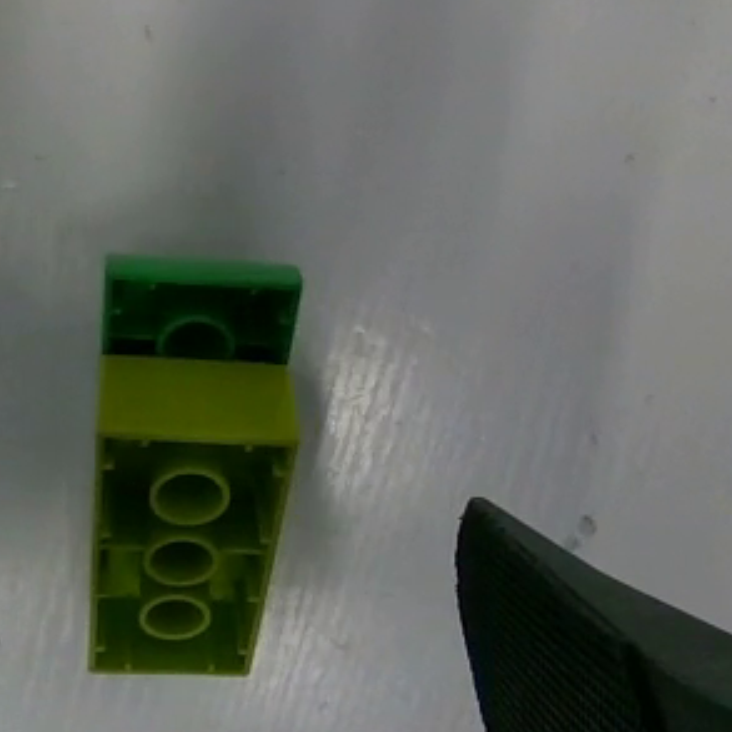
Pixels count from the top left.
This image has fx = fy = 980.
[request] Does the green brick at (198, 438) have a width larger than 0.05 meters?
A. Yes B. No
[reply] B
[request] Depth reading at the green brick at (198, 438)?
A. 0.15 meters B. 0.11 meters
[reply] A
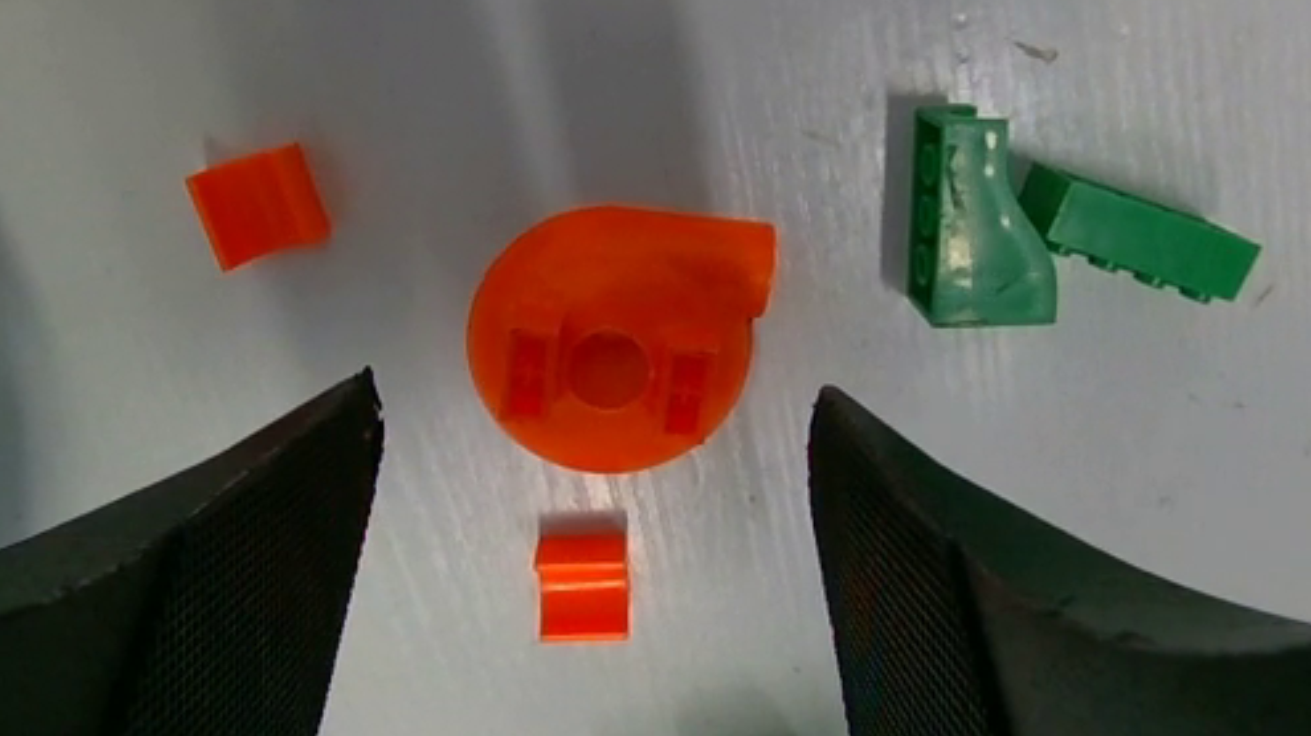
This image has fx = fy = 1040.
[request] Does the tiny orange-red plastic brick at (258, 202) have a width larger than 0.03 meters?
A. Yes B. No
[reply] B
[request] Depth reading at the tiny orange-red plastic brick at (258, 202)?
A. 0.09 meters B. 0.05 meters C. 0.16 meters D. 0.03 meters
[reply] C
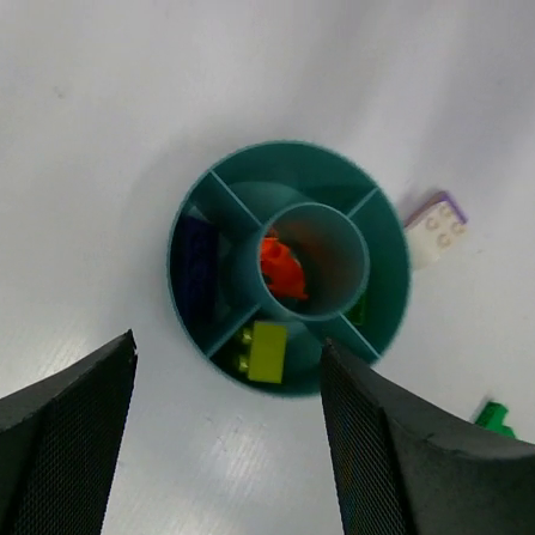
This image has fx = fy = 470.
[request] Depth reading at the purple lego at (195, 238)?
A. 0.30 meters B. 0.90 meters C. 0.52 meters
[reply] A
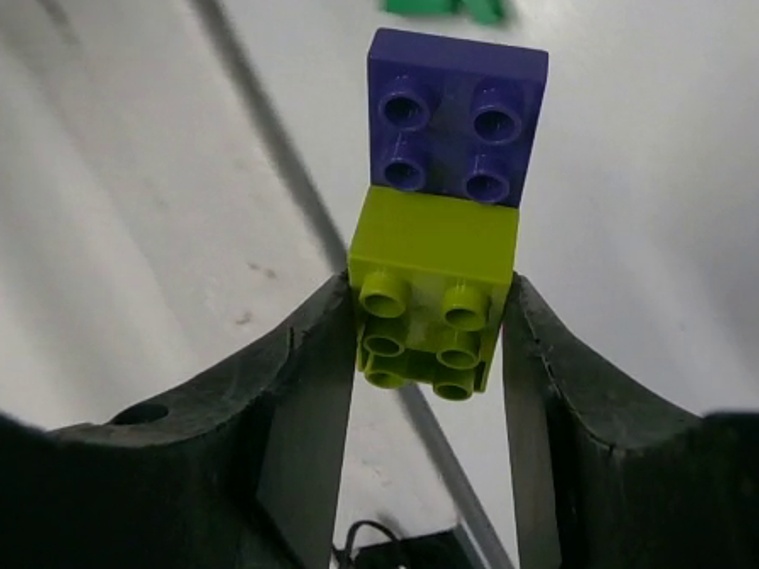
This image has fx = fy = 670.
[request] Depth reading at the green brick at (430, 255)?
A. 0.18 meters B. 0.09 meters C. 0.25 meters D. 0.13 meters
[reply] D
